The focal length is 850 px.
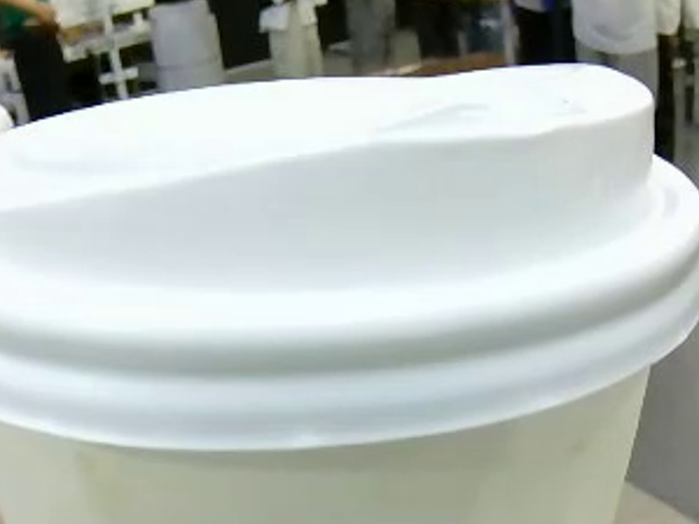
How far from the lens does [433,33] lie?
15.604ft

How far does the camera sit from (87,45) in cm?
483.8

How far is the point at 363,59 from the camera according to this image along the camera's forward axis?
561.8 cm

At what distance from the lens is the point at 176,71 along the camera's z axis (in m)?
4.525

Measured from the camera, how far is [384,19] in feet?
18.005

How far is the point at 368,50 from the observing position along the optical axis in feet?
18.266

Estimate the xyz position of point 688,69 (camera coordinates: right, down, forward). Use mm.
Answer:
(2061, -1191, 4827)

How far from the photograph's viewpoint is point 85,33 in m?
4.859

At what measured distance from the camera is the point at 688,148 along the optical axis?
422.9 cm

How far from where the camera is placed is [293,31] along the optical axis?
168.92 inches
